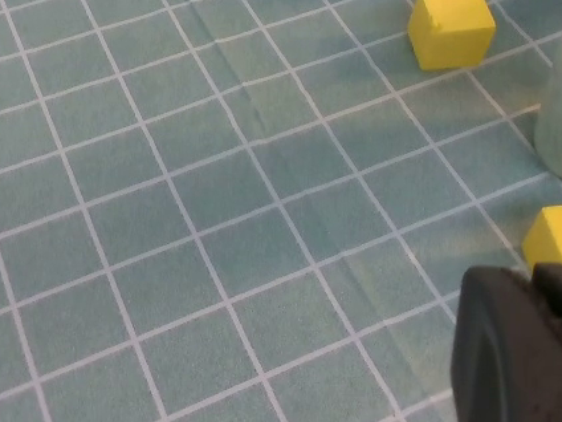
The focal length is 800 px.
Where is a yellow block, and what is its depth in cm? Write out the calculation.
Position in the image: (449, 25)
Edge pixels: (408, 31), (495, 22)
Size in the image = √((495 − 408)² + (31 − 22)²) = 87 px
Physical size ≈ 5.1 cm
Distance = focal length × physical size ÷ size in the image = 800 × 5.1 ÷ 87 = 46.9 cm
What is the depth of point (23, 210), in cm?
42.5
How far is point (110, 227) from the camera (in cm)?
41.8
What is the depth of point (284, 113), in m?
0.46
